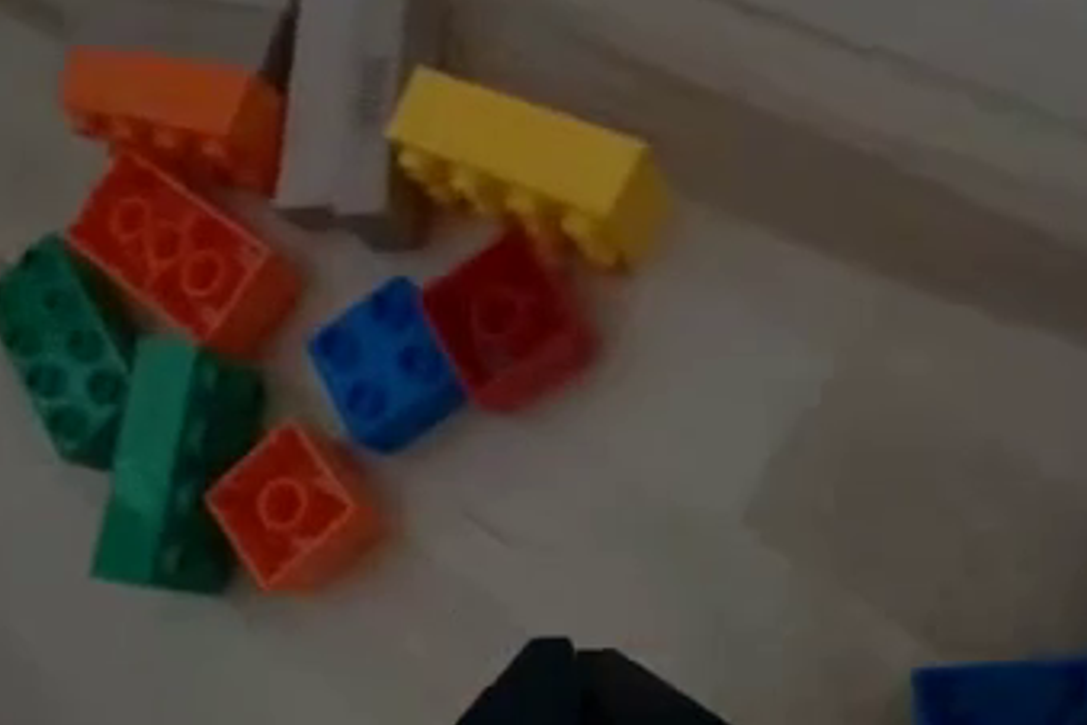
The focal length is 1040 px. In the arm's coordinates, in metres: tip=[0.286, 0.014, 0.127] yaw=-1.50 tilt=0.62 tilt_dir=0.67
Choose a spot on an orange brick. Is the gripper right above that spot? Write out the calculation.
Orange brick: pixel (187, 110)
Spot straight below the gripper: (761, 663)
Offset right in the image ≈ -0.143 m
Offset up in the image ≈ 0.147 m
Image right, in the arm's axes = (cos(yaw), sin(yaw)) = (cos(-1.50), sin(-1.50)) = (0.071, -0.997)
Image up, in the arm's axes = (-sin(yaw), cos(yaw)) = (0.997, 0.071)
Move = offset right × image right + offset up × image up = -0.143 × (0.071, -0.997) + 0.147 × (0.997, 0.071) = (0.136, 0.153) m
New position = tip + move = (0.286, 0.014) + (0.136, 0.153) = (0.422, 0.167) m
Length of the move = √(0.136² + 0.153²) = 0.205 m
Lined up (within 0.02 m)? 0.205 ≥ 0.02, so no
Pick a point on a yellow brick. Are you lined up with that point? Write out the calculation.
Yellow brick: pixel (498, 155)
Spot straight below the gripper: (761, 663)
Offset right in the image ≈ -0.054 m
Offset up in the image ≈ 0.119 m
Image right, in the arm's axes = (cos(yaw), sin(yaw)) = (cos(-1.50), sin(-1.50)) = (0.071, -0.997)
Image up, in the arm's axes = (-sin(yaw), cos(yaw)) = (0.997, 0.071)
Move = offset right × image right + offset up × image up = -0.054 × (0.071, -0.997) + 0.119 × (0.997, 0.071) = (0.115, 0.062) m
New position = tip + move = (0.286, 0.014) + (0.115, 0.062) = (0.401, 0.076) m
Length of the move = √(0.115² + 0.062²) = 0.131 m
Lined up (within 0.02 m)? 0.131 ≥ 0.02, so no
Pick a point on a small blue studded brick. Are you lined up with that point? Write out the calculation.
Small blue studded brick: pixel (379, 360)
Spot straight below the gripper: (761, 663)
Offset right in the image ≈ -0.089 m
Offset up in the image ≈ 0.074 m
Image right, in the arm's axes = (cos(yaw), sin(yaw)) = (cos(-1.50), sin(-1.50)) = (0.071, -0.997)
Image up, in the arm's axes = (-sin(yaw), cos(yaw)) = (0.997, 0.071)
Move = offset right × image right + offset up × image up = -0.089 × (0.071, -0.997) + 0.074 × (0.997, 0.071) = (0.067, 0.094) m
New position = tip + move = (0.286, 0.014) + (0.067, 0.094) = (0.353, 0.108) m
Length of the move = √(0.067² + 0.094²) = 0.115 m
Lined up (within 0.02 m)? 0.115 ≥ 0.02, so no
